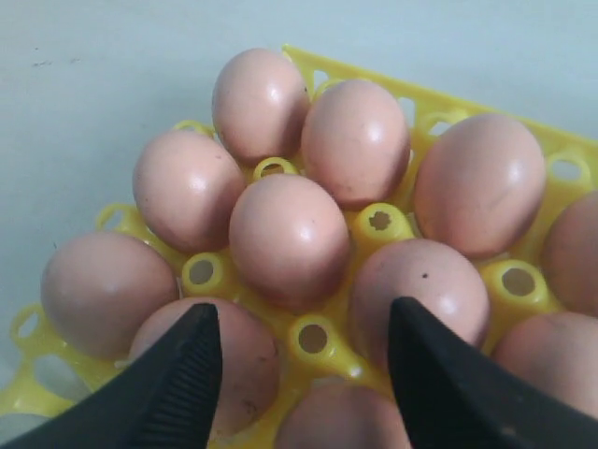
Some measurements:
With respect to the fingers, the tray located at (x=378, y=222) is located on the right.
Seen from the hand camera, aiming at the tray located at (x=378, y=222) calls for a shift up.
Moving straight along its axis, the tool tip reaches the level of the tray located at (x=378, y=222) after 51 millimetres.
